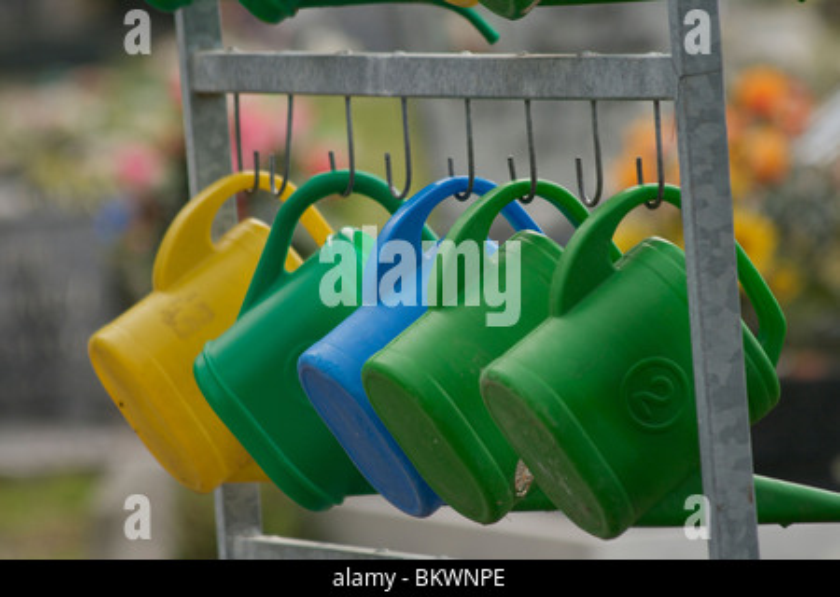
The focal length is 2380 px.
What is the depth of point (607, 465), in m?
2.479
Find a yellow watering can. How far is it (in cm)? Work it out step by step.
Location: (182, 333)
Edges: (159, 459), (230, 176)
Span in the image = √((230 - 159)² + (459 - 176)²) = 292 px
Physical span ≈ 36.9 cm
Distance from the camera = focal length × physical span / span in the image = 2380 × 36.9 / 292 = 300.8 cm
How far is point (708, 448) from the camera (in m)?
2.495
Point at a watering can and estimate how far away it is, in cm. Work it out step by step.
Location: (620, 375)
Edges: (568, 513), (676, 189)
Span in the image = √((676 - 568)² + (513 - 189)²) = 342 px
Physical span ≈ 36.1 cm
Distance from the camera = focal length × physical span / span in the image = 2380 × 36.1 / 342 = 251.2 cm
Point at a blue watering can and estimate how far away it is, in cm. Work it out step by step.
Location: (374, 334)
Edges: (359, 469), (430, 185)
Span in the image = √((430 - 359)² + (469 - 185)²) = 293 px
Physical span ≈ 33.5 cm
Distance from the camera = focal length × physical span / span in the image = 2380 × 33.5 / 293 = 272.1 cm
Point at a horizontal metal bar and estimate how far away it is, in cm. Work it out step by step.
Location: (437, 73)
Edges: (195, 73), (672, 77)
Span in the image = √((672 - 195)² + (77 - 73)²) = 477 px
Physical span ≈ 55.7 cm
Distance from the camera = focal length × physical span / span in the image = 2380 × 55.7 / 477 = 277.9 cm
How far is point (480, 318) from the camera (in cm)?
260.7
